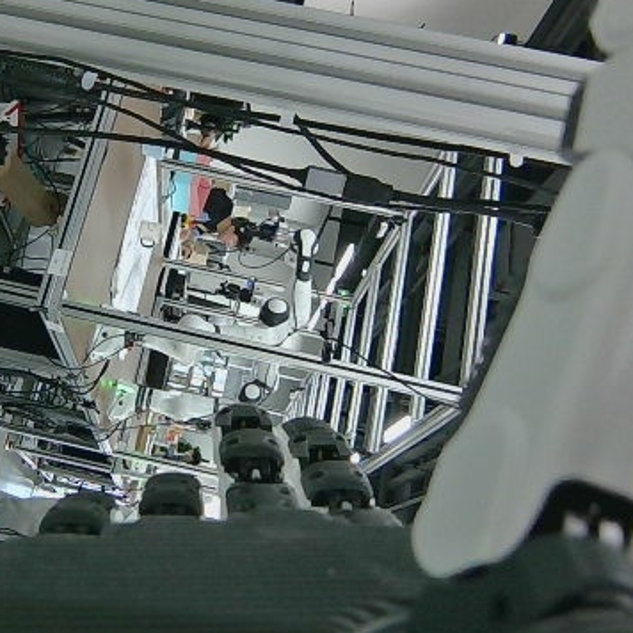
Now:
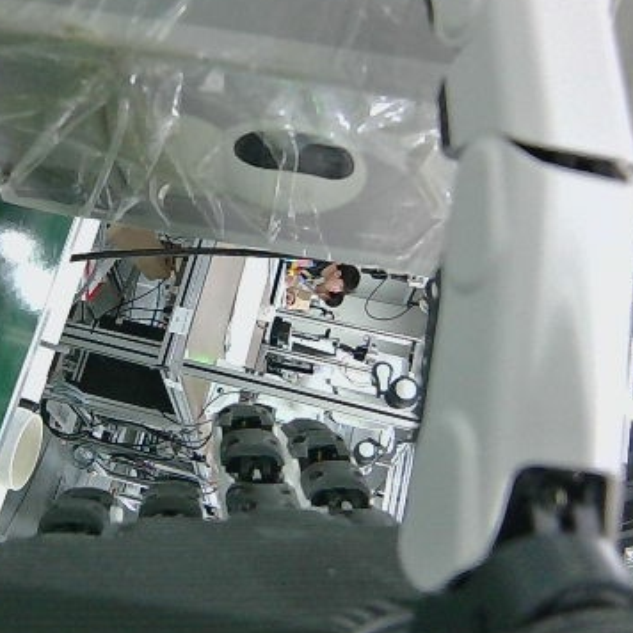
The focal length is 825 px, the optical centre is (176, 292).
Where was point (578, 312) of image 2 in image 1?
moved
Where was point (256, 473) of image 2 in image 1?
on the gripper
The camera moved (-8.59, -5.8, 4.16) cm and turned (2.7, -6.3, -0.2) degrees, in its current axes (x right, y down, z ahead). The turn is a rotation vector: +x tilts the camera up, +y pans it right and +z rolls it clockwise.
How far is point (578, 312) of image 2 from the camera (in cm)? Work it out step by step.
In image 1: it moved, so can't triangulate
Depth by eye ≈ 7.2 cm
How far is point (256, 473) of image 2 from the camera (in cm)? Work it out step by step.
In image 1: it moves with the camera, so can't triangulate
Depth by eye ≈ 20.7 cm
